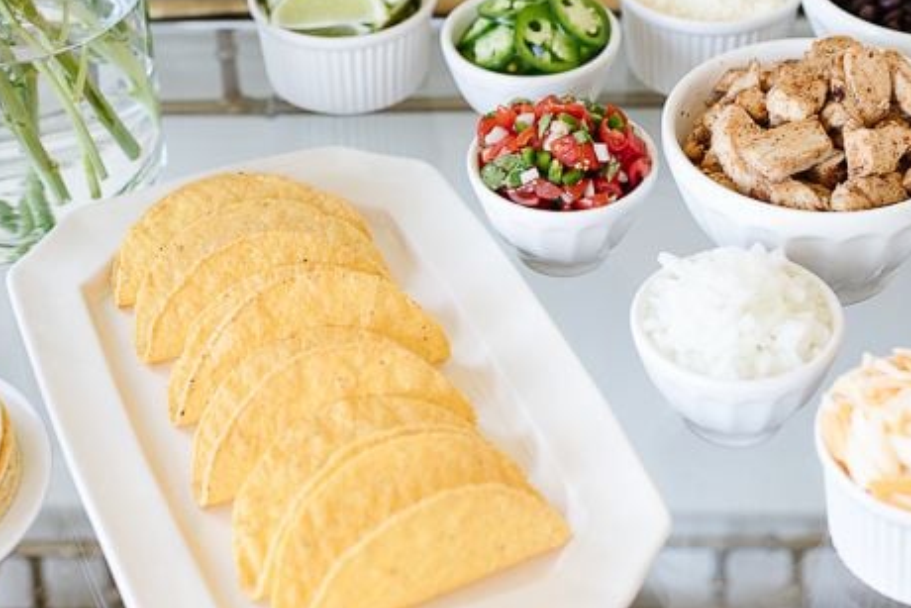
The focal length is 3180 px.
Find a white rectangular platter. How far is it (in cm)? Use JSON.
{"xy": [197, 537], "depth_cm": 135.6}
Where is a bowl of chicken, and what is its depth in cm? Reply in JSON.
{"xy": [820, 155], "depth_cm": 146.2}
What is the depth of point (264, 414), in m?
1.368
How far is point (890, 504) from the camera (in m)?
1.326
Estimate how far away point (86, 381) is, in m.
1.430
